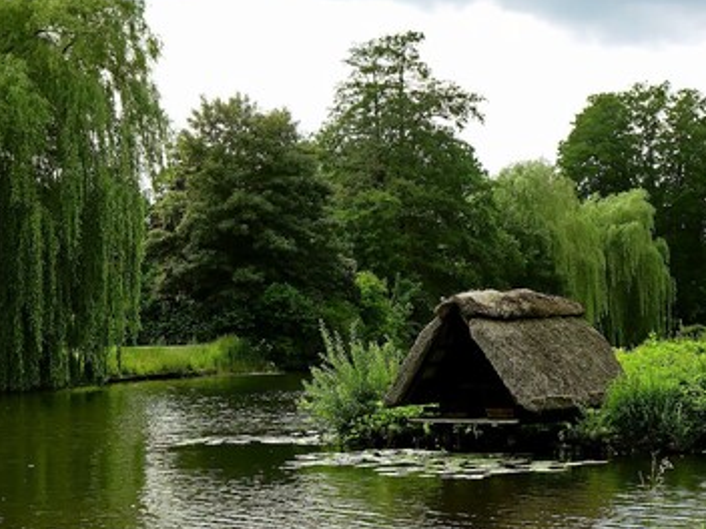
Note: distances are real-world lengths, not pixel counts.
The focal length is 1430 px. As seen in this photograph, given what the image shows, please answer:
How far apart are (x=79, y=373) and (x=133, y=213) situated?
4141 mm

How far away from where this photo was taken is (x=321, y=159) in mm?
53676

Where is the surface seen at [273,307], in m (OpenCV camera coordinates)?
(-2.38, 1.30, 42.96)

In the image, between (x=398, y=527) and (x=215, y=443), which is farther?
(x=215, y=443)

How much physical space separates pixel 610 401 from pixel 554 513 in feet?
19.0

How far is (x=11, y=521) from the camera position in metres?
13.5

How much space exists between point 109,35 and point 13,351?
23.4ft

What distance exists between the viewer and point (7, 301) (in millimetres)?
29774

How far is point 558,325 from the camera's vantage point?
2072cm

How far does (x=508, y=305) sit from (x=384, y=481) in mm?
4682

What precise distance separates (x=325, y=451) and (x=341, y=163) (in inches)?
1320

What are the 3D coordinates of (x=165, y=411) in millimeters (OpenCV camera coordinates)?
(-3509, 2760, 26798)

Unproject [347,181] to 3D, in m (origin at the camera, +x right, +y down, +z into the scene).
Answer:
(-0.18, -3.04, 52.20)

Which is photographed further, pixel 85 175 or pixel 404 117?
pixel 404 117

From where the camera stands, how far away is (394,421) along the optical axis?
1993 cm

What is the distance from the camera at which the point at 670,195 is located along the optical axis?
194 feet

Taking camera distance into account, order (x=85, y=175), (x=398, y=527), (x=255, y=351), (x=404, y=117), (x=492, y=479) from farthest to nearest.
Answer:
(x=404, y=117) → (x=255, y=351) → (x=85, y=175) → (x=492, y=479) → (x=398, y=527)

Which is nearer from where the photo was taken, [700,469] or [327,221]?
[700,469]

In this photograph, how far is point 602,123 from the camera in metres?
60.8

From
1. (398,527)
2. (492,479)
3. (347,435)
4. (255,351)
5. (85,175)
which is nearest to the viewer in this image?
(398,527)

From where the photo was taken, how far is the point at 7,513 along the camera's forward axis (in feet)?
45.9

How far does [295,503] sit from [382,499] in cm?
90

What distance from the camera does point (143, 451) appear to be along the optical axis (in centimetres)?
1965
